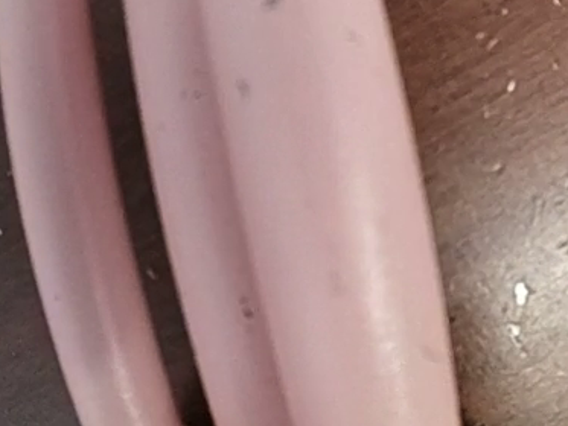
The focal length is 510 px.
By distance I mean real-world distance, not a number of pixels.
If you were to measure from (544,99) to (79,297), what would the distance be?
0.084 metres

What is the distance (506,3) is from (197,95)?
0.195ft

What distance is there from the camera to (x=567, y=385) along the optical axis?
0.088 meters

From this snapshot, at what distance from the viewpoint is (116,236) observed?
0.070 m

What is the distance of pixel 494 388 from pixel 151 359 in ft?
0.211

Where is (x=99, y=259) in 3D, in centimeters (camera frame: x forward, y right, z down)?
(6.8, -2.6, 0.6)

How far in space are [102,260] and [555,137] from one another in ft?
0.258

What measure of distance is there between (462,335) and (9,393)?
0.102 metres

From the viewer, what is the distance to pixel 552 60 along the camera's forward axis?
0.268ft

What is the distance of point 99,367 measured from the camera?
0.220 ft

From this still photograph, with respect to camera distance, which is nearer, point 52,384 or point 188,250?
point 188,250

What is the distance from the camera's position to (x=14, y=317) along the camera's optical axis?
0.102 m

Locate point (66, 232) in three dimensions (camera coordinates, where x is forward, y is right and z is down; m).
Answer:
(0.067, -0.030, 0.003)

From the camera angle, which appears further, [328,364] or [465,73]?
[465,73]

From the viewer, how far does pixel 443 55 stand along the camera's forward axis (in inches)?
3.33

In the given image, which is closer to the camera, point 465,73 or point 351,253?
point 351,253

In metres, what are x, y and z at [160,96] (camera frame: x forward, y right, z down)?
(0.065, -0.016, -0.015)

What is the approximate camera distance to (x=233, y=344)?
6.6cm

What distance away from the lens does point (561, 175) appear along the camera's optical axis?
8.4cm

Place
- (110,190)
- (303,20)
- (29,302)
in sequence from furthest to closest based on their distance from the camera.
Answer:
1. (29,302)
2. (110,190)
3. (303,20)

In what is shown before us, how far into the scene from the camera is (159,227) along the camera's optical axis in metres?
0.095

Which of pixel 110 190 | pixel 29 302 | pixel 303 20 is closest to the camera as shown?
pixel 303 20
